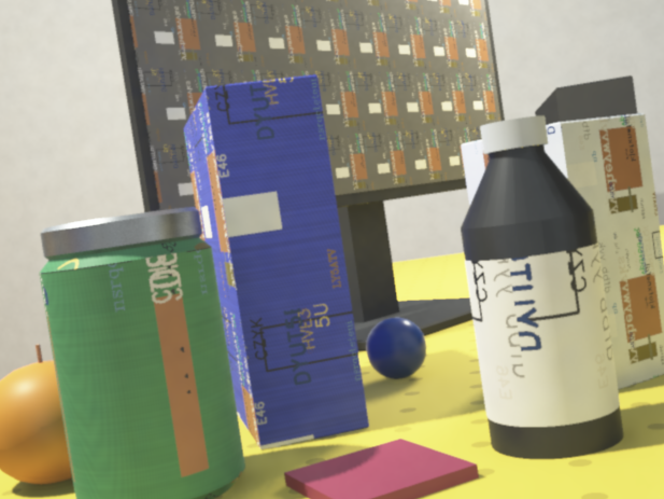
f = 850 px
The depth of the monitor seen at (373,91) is 85.8 cm.
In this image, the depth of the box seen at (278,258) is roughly 46.6 cm.
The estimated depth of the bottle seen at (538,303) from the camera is 37.5 cm.
